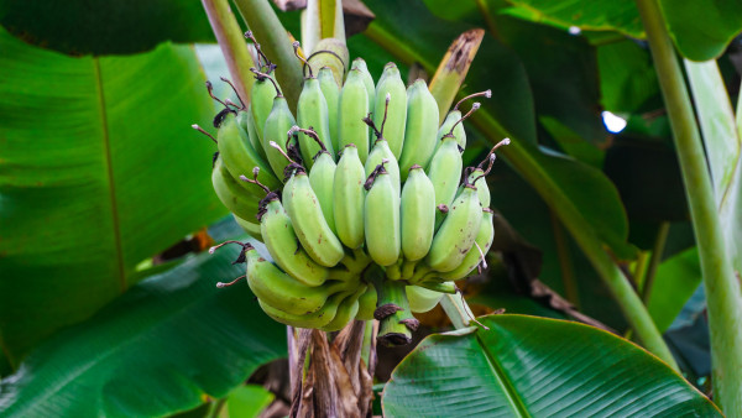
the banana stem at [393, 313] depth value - 3.8 feet
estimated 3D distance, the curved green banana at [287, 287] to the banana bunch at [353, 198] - 0.4 feet
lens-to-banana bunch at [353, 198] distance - 3.8 feet
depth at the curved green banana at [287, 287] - 3.9 feet
